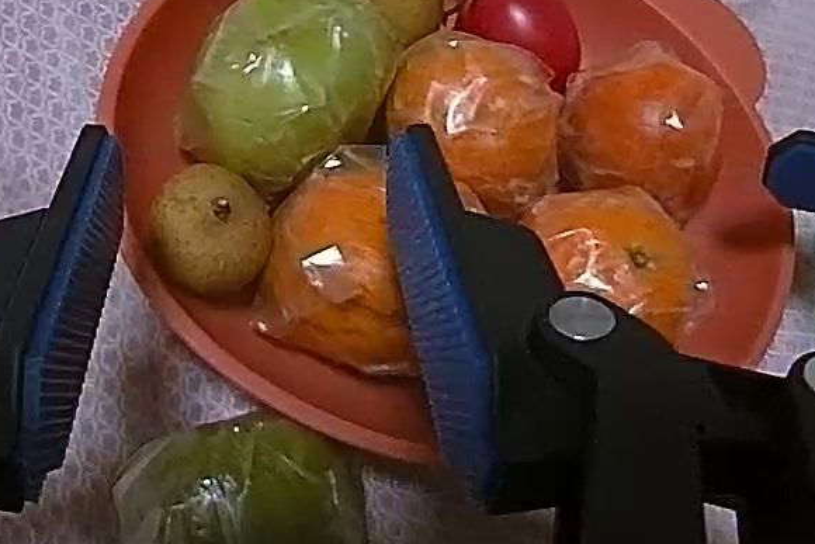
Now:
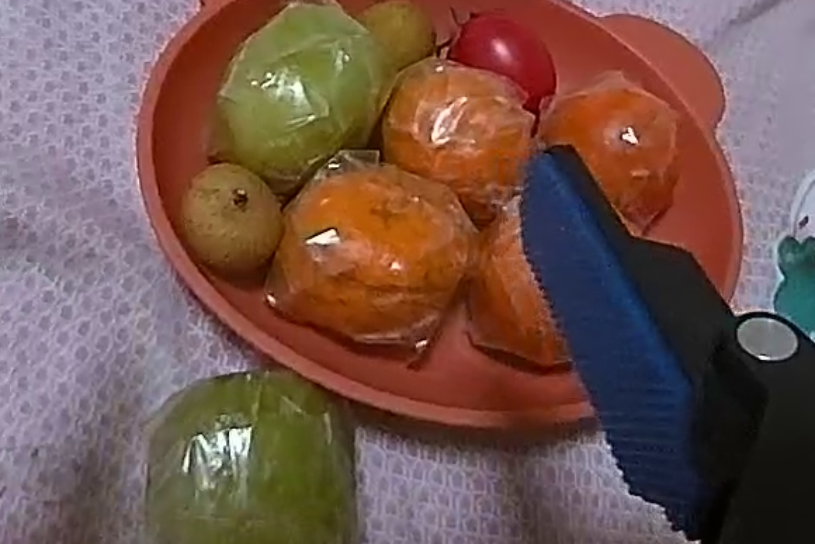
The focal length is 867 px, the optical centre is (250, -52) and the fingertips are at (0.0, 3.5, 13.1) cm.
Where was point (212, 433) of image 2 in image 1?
[199, 483]
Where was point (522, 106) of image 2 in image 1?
[548, 85]
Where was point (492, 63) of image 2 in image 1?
[512, 35]
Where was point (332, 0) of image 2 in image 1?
out of view
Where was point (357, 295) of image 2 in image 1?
[366, 324]
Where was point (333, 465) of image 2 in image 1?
[339, 512]
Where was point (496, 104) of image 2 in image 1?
[520, 85]
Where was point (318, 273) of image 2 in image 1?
[318, 299]
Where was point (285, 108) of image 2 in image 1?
[274, 97]
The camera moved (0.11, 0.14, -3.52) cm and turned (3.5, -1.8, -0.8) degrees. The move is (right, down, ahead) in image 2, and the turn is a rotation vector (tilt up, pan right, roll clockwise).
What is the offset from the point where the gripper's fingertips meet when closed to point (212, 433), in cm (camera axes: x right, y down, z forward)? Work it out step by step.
Match in image 1: (199, 483)
Lens distortion: too large to triangulate
Depth by eye ≈ 14.3 cm
Right of the camera ≈ -0.7 cm
Down from the camera ≈ 9.0 cm
Offset = (right, down, depth) - fingertips = (-0.7, 9.0, 14.3) - (0.0, 3.5, 13.1) = (-0.7, 5.5, 1.2) cm
Would closing now pinch that exact spot? no
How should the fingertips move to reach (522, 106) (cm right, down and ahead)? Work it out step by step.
Match in image 1: (548, 85)
Lens distortion: significant, but it mostly cancels in the depth
With the camera's turn undone = (548, 85) rotated by (-3.5, 1.8, 0.8) degrees = (580, 146)
Shift in x = 580 - 522 = 58 px
Pixels from centre = 580 - 250 = 330 px
Depth = (focal length * move right - pixels from centre * move ahead) / shift = (867 * 0.11 - 330 * (-3.52)) / 58 = (95.37 - (-1161.6)) / 58 = 1256.97 / 58 = 21.7 cm
Right of the camera ≈ 7.1 cm
Down from the camera ≈ 4.1 cm
Offset = (right, down, depth) - fingertips = (7.1, 4.1, 21.7) - (0.0, 3.5, 13.1) = (7.1, 0.6, 8.6) cm
Would closing now pinch that exact spot? no
